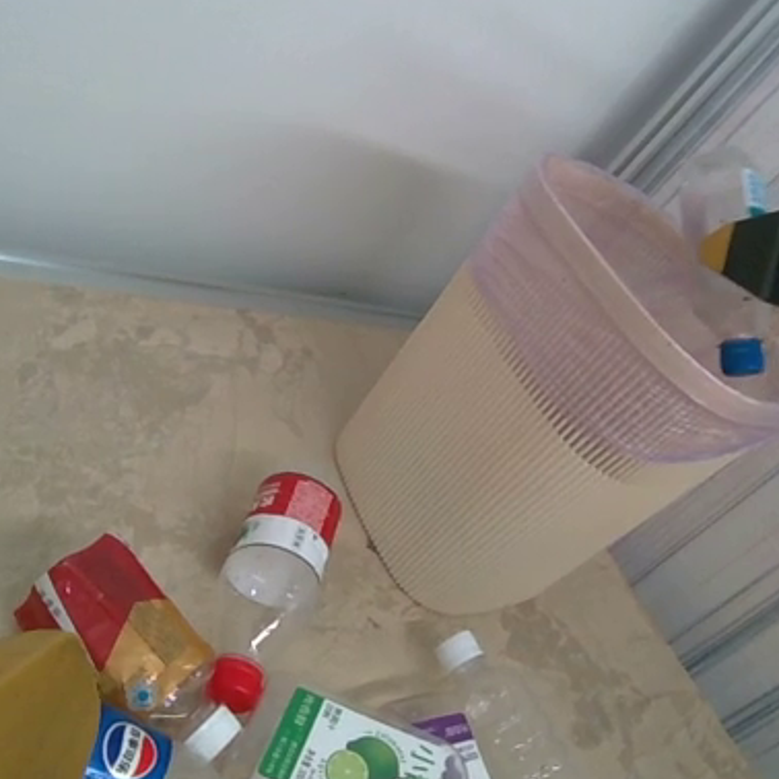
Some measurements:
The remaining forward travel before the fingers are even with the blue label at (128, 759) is 17.6 centimeters.
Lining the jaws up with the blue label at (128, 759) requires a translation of 15.0 centimeters left and 24.9 centimeters down.
